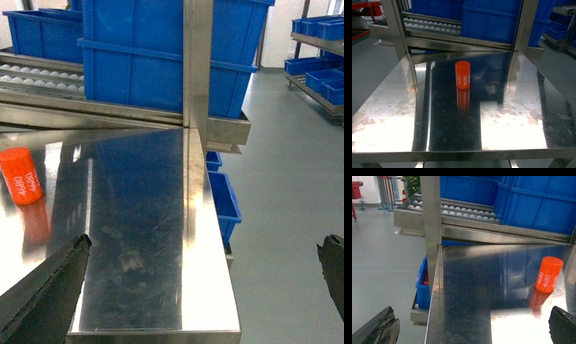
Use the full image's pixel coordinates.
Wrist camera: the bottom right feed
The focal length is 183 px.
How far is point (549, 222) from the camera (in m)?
0.816
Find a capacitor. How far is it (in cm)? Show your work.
Pixel: (548, 275)
Edges: (542, 292), (554, 257)
Apparent span = √((554 − 542)² + (292 − 257)²) = 37 px
Physical span ≈ 9.5 cm
Distance from the camera = focal length × physical span ÷ apparent span = 183 × 9.5 ÷ 37 = 47.0 cm
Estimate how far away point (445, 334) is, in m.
0.349
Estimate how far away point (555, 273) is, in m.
0.435
